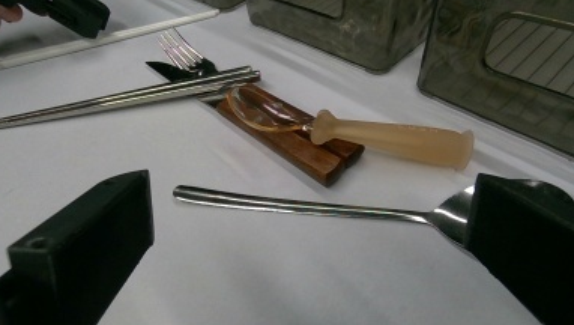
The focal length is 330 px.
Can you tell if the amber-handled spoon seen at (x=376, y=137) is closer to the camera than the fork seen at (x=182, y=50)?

Yes.

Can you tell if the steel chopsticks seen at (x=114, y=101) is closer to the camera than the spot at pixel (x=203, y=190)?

No.

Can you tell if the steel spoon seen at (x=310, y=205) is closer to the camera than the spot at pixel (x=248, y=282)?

No.

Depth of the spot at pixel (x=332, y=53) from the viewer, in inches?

9.7

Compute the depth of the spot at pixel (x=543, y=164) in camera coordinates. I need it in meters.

0.168

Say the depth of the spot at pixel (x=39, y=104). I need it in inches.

10.2

